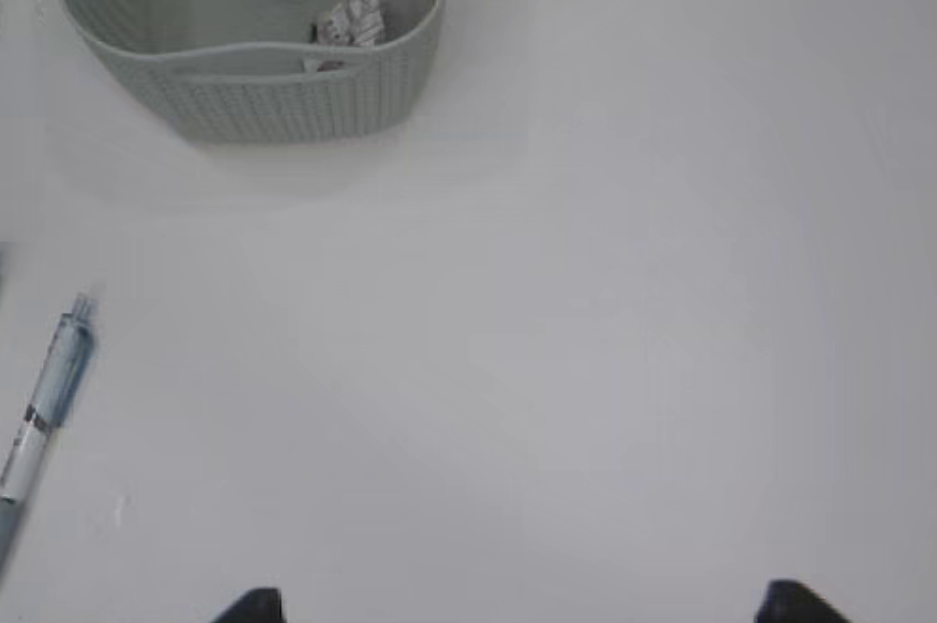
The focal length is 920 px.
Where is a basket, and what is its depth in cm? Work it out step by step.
Location: (223, 67)
Edges: (112, 71), (427, 71)
Span in the image = 427 - 112 = 315 px
Actual span ≈ 12.7 cm
Depth = focal length · actual span / span in the image = 920 · 12.7 / 315 = 37.1 cm
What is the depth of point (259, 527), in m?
0.412
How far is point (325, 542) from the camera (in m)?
0.414
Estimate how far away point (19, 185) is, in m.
0.431
